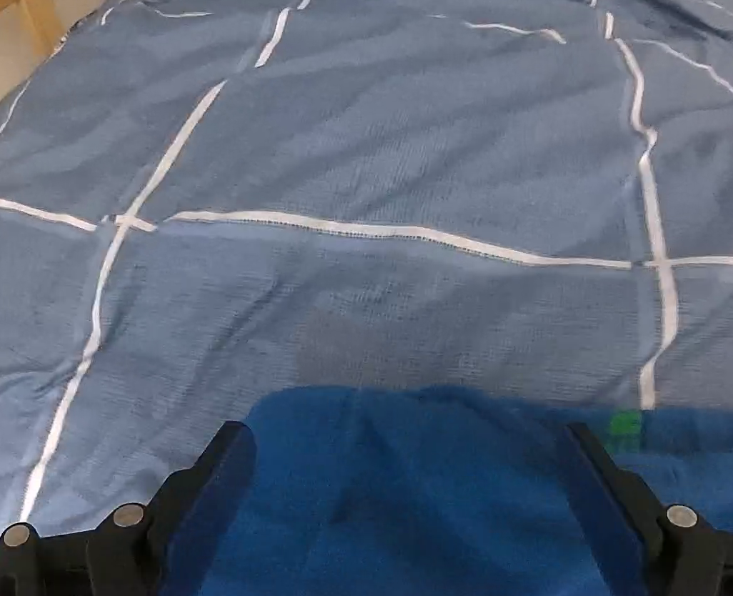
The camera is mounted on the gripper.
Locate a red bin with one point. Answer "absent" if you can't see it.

absent

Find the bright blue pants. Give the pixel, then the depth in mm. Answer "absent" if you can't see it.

[429, 547], 130 mm

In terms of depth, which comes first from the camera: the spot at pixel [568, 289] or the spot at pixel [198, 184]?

The spot at pixel [568, 289] is closer.

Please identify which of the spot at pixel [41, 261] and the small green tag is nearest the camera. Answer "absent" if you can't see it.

The small green tag, by the look of it.

